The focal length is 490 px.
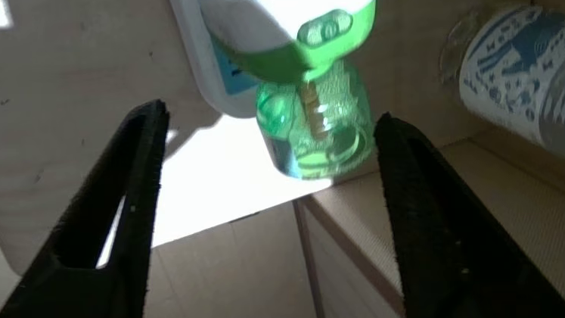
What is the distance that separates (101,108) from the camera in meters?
0.254

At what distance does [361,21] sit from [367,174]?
19.7cm

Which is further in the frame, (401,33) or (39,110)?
(401,33)

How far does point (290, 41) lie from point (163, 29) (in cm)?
11.3

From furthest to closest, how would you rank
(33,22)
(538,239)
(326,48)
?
(538,239) → (33,22) → (326,48)

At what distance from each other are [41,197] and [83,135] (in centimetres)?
4.5

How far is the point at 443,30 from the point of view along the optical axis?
322 mm

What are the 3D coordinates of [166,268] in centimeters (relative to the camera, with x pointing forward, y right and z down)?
(131.1, -31.7, 29.7)

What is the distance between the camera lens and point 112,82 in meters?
0.250

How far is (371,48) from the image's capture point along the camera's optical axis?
30.6 centimetres

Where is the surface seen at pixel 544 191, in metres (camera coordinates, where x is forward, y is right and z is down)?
(0.326, 0.163, 0.020)

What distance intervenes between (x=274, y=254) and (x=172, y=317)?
347 millimetres

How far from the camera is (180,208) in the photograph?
1.002 feet

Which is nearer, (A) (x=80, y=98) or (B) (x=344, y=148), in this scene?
(B) (x=344, y=148)

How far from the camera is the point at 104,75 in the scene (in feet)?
0.811

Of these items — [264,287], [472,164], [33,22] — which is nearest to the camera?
[33,22]

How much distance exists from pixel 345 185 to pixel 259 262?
112.3cm

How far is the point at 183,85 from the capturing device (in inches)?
10.55

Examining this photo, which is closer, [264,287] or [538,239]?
[538,239]

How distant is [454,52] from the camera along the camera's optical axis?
319 millimetres

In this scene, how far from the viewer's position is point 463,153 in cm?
36.5

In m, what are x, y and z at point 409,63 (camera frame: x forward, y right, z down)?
(0.323, 0.080, -0.062)

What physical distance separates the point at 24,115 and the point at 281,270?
1288mm
